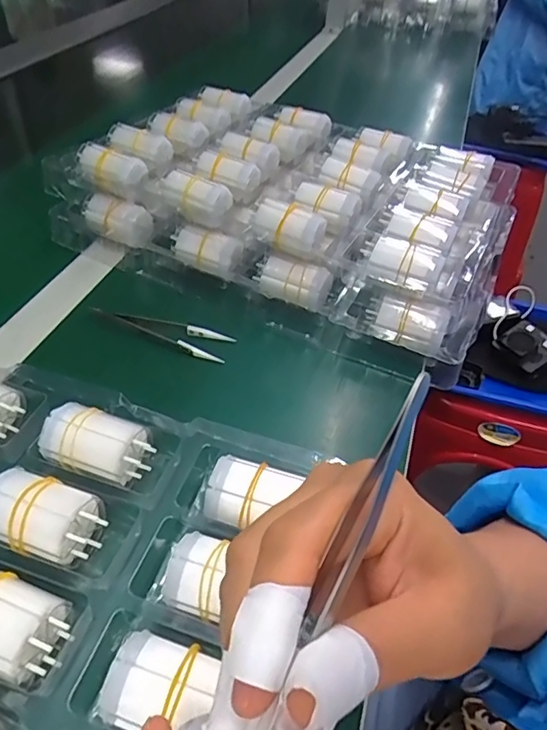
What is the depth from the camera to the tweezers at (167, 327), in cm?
42.9
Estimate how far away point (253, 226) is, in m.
0.489
